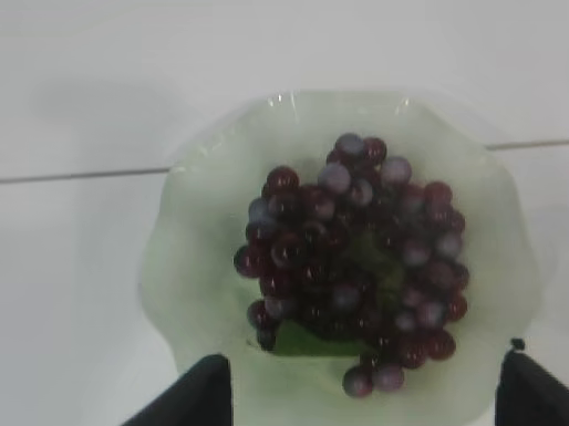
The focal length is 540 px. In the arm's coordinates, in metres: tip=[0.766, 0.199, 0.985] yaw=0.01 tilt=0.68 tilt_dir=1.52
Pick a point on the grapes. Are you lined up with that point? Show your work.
Grapes: at (354, 260)
Where the gripper would land if it went straight down: (342, 409)
Error right in the image ~ 0.005 m
Error up in the image ~ 0.083 m
Image right, in the arm's axes = (cos(yaw), sin(yaw)) = (cos(0.01), sin(0.01)) = (1.000, 0.010)
Image up, in the arm's axes = (-sin(yaw), cos(yaw)) = (-0.010, 1.000)
Move = error right * image right + error up * image up = 0.005 * (1.000, 0.010) + 0.083 * (-0.010, 1.000) = (0.004, 0.083) m
Target = tip + move = (0.766, 0.199) + (0.004, 0.083) = (0.770, 0.282) m
Distance to move = sqrt(0.004**2 + 0.083**2) = 0.083 m
Lined up (within 0.02 m)? 0.083 >= 0.02, so no
